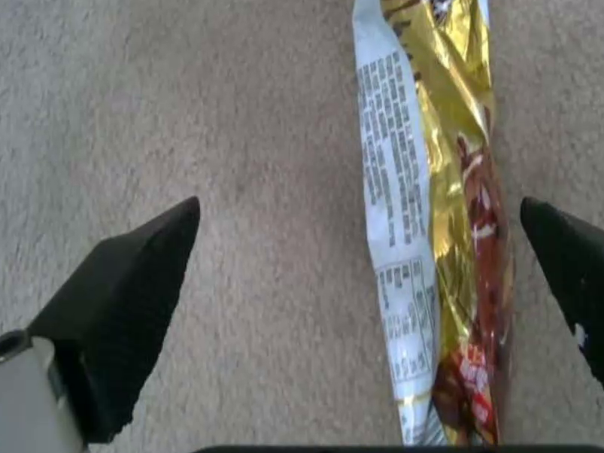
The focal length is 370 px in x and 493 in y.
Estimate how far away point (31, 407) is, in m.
0.060
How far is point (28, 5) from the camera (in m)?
0.211
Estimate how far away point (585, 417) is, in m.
0.146
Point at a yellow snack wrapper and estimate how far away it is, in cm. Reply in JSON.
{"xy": [435, 183], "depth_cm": 13.6}
